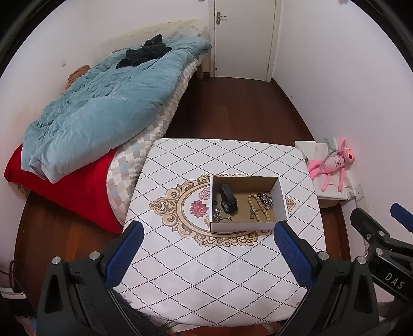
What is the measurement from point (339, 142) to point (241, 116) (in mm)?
909

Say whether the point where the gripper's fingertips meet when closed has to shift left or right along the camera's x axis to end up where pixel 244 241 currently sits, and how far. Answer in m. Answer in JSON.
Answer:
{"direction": "right", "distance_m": 0.087}

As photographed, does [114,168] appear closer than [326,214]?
Yes

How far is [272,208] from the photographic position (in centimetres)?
39.4

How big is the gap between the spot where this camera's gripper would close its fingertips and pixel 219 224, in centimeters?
20.1

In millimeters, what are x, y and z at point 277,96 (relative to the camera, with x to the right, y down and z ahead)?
(873, -996, 1692)

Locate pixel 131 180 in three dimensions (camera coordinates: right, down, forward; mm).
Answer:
(-242, 16, 462)

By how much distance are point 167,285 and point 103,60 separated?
2.12 meters

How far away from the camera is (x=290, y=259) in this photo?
7.9 cm

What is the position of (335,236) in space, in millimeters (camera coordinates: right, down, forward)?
(804, 387, 696)

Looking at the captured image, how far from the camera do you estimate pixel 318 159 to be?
809 mm

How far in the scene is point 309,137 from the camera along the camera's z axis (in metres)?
1.16

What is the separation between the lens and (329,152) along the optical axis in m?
0.77

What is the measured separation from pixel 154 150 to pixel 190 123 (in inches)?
34.03

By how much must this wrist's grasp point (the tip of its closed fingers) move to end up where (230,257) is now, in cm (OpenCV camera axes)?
(5.2, 15.3, 19.8)

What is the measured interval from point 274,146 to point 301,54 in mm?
1338

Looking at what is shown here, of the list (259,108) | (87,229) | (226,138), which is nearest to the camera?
(87,229)

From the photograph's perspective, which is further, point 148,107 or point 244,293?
point 148,107

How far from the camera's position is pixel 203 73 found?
1.95m

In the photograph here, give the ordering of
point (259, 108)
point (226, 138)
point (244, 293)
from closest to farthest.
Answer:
1. point (244, 293)
2. point (226, 138)
3. point (259, 108)

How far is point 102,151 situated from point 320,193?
3.201 feet

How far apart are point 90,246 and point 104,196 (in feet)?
2.02

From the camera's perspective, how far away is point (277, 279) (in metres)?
0.29

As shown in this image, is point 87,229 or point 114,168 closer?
point 114,168

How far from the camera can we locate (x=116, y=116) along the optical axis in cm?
43.4

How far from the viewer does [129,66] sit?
1055 millimetres

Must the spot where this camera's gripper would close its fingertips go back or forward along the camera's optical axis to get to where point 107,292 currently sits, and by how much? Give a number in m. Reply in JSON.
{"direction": "back", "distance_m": 0.088}
